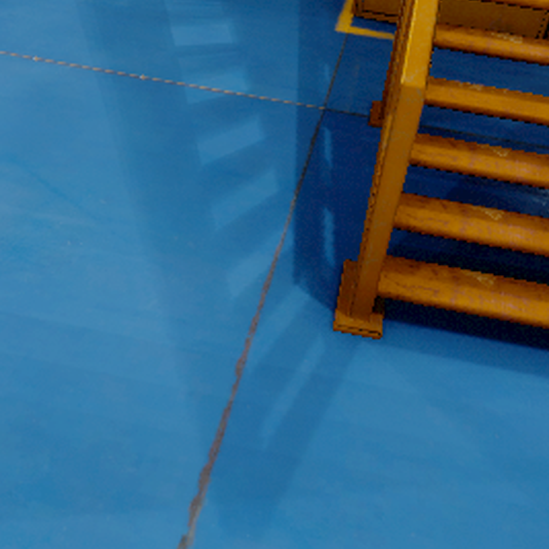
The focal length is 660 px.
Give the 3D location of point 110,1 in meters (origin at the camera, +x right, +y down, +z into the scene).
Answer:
(-1.63, -2.70, 6.62)

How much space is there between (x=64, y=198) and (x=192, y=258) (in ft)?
2.95

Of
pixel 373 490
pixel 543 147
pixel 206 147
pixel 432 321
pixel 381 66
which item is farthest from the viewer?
pixel 381 66

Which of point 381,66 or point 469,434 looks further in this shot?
point 381,66

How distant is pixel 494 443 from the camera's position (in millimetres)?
2671

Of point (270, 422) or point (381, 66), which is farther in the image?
point (381, 66)

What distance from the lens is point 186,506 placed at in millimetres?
2322

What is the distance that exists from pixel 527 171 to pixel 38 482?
2.63 m

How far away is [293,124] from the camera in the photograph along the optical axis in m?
4.83

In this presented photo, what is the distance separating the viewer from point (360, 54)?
614cm

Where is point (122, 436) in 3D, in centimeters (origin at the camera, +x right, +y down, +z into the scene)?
(-58, 63, 253)

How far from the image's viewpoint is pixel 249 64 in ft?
18.6

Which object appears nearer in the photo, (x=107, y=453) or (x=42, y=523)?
(x=42, y=523)

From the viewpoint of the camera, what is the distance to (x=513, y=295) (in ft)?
10.3

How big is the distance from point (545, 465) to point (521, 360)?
23.5 inches

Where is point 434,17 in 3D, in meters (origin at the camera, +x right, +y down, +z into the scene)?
(0.61, -0.98, 2.52)

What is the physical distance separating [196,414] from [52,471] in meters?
0.58

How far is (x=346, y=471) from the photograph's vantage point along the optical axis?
250 cm

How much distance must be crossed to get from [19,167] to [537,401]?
10.4ft

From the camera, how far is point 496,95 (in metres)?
3.51

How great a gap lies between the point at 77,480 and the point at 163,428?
0.37 m

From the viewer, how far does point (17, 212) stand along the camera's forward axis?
3634 mm

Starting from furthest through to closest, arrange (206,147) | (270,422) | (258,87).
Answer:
1. (258,87)
2. (206,147)
3. (270,422)
